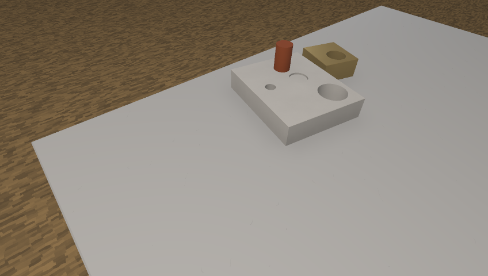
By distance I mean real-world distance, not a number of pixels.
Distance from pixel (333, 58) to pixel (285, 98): 0.196 meters
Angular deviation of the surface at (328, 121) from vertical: 0°
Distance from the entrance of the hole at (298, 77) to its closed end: 0.003 meters
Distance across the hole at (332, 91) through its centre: 0.047 meters
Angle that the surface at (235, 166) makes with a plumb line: 90°
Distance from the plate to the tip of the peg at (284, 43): 0.044 meters
